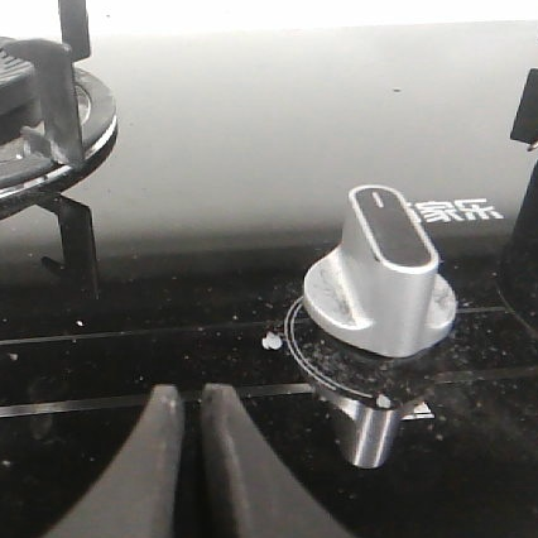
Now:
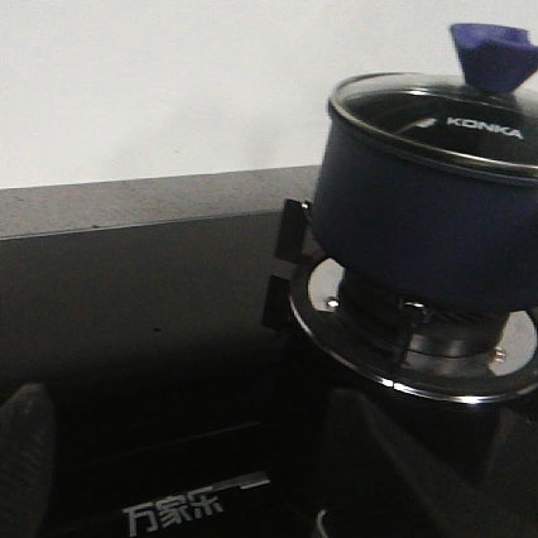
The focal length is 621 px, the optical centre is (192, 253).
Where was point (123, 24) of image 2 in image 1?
out of view
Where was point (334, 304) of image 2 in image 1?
out of view
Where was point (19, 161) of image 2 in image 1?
out of view
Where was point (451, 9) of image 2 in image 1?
out of view
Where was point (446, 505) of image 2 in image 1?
on the gripper
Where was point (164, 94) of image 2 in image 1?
out of view
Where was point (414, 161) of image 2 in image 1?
out of view
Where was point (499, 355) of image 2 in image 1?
out of view
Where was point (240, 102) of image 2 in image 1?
out of view
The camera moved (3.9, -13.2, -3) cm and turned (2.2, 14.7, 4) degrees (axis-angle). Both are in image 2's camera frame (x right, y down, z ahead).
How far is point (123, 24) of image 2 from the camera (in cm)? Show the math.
Match in image 1: out of view, so can't triangulate
Depth by eye ~ 51.6 cm
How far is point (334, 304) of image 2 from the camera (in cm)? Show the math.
Match in image 1: out of view, so can't triangulate
Depth by eye ~ 42.5 cm
